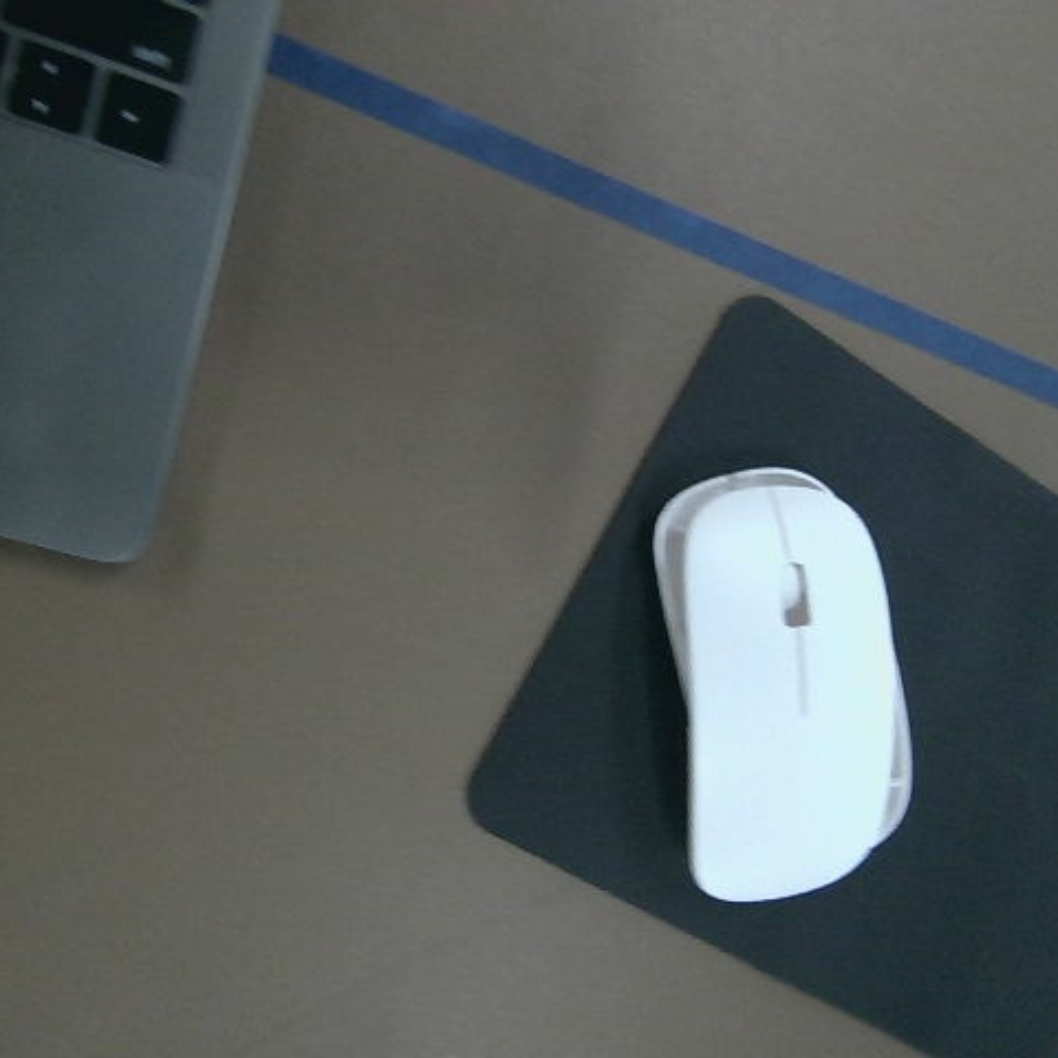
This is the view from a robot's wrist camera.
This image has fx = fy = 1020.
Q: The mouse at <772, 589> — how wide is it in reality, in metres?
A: 0.060
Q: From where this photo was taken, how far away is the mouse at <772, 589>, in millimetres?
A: 265
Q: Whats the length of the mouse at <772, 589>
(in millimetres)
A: 116
